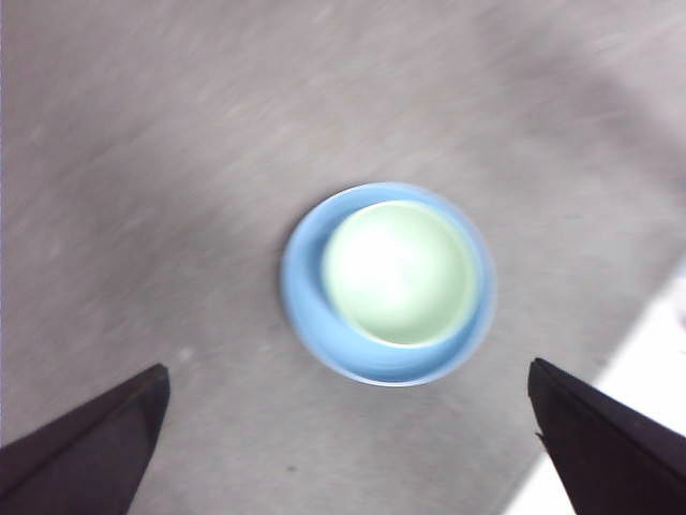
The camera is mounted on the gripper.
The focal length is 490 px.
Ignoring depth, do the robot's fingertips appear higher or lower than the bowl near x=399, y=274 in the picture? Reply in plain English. In the picture, the robot's fingertips appear lower than the bowl near x=399, y=274.
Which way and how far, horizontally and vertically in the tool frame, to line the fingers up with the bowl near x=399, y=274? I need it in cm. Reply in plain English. The in-plane displacement from the gripper axis to the bowl near x=399, y=274 amounts to 4.7 cm right and 11.5 cm down.
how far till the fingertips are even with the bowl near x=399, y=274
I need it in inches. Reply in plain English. Projected onto the approach axis, the distance from the fingertips to the bowl near x=399, y=274 comes to 13.7 in.
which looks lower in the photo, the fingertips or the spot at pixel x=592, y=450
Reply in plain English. In the photo, the spot at pixel x=592, y=450 appears lower than the fingertips.
